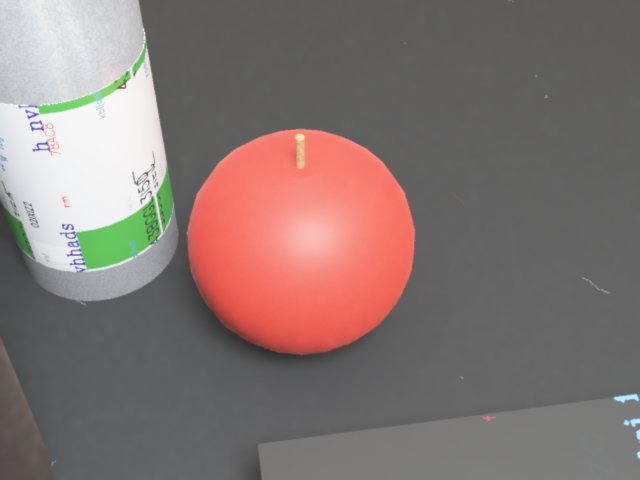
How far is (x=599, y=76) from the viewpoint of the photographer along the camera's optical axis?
0.363 m

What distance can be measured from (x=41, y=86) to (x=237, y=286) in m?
0.072

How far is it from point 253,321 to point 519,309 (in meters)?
0.094

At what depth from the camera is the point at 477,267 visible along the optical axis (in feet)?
0.958

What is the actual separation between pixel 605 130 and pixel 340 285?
0.538 ft

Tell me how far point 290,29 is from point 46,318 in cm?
17.7

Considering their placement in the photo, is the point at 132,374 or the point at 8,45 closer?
the point at 8,45

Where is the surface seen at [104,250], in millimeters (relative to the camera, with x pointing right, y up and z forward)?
(-66, -3, 265)

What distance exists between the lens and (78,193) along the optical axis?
0.245m

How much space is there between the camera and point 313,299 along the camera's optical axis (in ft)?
0.748

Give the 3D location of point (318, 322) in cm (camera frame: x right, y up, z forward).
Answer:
(0.0, -2.2, 23.3)

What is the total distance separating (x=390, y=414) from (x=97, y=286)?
102 millimetres

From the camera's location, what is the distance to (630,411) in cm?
22.4

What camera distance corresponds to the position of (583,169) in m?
0.325

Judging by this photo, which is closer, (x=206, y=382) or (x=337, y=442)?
(x=337, y=442)

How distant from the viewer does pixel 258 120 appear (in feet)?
1.123

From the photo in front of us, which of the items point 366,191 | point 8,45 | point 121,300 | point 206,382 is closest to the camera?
point 8,45

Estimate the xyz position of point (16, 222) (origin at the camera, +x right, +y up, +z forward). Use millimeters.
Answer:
(-93, 5, 262)

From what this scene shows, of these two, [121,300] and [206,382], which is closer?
[206,382]

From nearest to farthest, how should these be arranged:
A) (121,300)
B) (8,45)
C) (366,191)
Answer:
(8,45) < (366,191) < (121,300)

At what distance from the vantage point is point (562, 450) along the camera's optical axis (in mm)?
217

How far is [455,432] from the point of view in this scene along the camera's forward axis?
0.721ft
